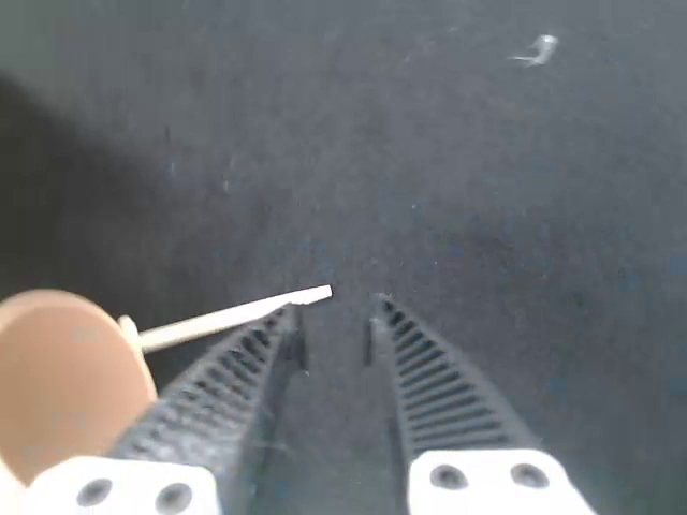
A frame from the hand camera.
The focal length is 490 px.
Tell me the distance from the viewpoint to the spot at pixel column 213, row 123. (in centimetres) Number only. Answer: 23.9
Say the depth of the spot at pixel column 411, row 138. (in centimetres) Number only. Answer: 23.5
If I drew a straight line from the spot at pixel column 646, row 433 to the spot at pixel column 332, row 467, how long would it be? (in centimetres) Number only. Answer: 13.3
Find the distance between the spot at pixel column 281, row 203 and the camera. (in centimetres) Number only. Answer: 22.9
